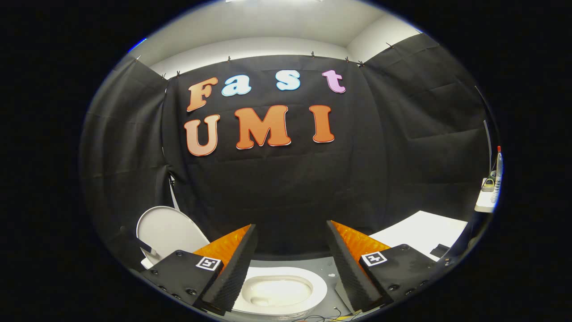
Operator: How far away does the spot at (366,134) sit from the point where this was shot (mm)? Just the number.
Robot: 1062
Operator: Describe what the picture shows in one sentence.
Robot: A fisheye view shows a gripper with two orange and black jaws facing a white oval bowl-like object, with black cloth behind it bearing colorful letters that spell "Fast UMI".
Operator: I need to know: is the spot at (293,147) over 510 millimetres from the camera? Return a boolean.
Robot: true
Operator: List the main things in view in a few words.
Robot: Gripper jaws, black curtains, colorful letters, white oval bowl-like object, white panel
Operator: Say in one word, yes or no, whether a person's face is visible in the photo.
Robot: No
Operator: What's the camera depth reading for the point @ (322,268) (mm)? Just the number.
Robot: 1056
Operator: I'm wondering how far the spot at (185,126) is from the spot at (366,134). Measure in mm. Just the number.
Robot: 1553
